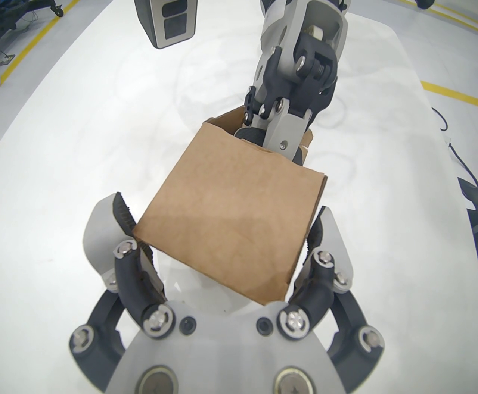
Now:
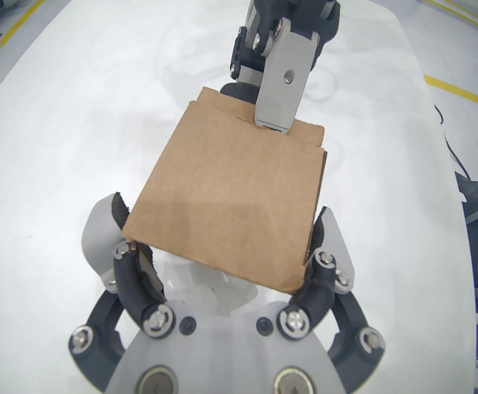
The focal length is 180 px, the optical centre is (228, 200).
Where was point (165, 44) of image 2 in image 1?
[185, 76]
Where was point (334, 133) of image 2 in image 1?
[341, 151]
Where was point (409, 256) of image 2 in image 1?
[418, 266]
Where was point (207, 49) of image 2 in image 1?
[221, 79]
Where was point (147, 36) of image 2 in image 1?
[168, 69]
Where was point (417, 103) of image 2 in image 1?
[421, 118]
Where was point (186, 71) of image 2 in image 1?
[203, 100]
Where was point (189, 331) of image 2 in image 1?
on the gripper
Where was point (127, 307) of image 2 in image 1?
on the gripper
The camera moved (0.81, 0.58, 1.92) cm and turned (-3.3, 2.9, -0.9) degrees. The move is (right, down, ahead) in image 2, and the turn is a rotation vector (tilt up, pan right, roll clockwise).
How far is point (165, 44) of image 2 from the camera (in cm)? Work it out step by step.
Match in image 1: (185, 76)
Lens distortion: too large to triangulate
Depth ≈ 21.8 cm
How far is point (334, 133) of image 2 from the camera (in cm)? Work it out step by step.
Match in image 1: (341, 151)
Lens distortion: small
Corrected for the turn = (341, 151) rotated by (3.3, -2.9, 0.9) degrees = (331, 143)
Disparity in y = 143 − 133 = 10 px
Pixels from centre = 143 − 200 = -57 px
Depth = (focal length × move down − pixels from centre × move ahead) / disparity = (180 × 0.58 − (-57) × 1.92) / 10 = (104.4 − (-109.44)) / 10 = 213.84 / 10 = 21.4 cm
